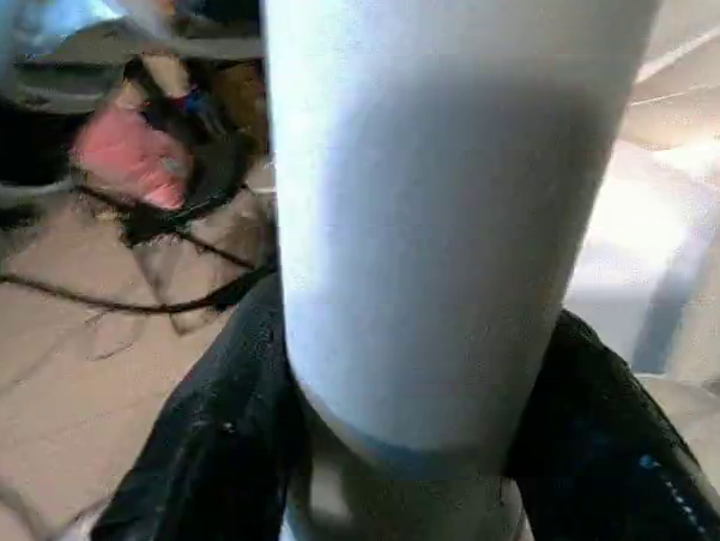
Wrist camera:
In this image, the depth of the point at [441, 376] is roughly 5.9 cm.
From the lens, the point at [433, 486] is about 6.9 cm away.
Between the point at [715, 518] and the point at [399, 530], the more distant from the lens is the point at [399, 530].
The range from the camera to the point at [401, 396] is 6.1 cm.
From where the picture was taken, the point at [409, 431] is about 6.4 cm away.
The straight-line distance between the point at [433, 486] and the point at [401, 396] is 1.8 cm.
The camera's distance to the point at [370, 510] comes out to 7.2 cm.
